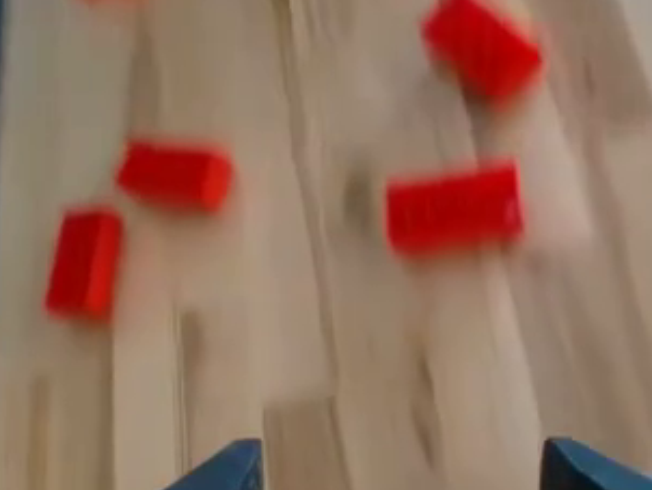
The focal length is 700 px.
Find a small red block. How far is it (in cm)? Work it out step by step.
Pixel: (173, 173)
Endpoints: (171, 206), (178, 144)
Span in the image = √((178 - 171)² + (206 - 144)²) = 62 px
Physical span ≈ 3.5 cm
Depth = focal length · physical span / span in the image = 700 · 3.5 / 62 = 39.5 cm
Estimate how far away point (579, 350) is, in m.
0.317
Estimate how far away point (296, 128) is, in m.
0.403
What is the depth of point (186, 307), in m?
0.391
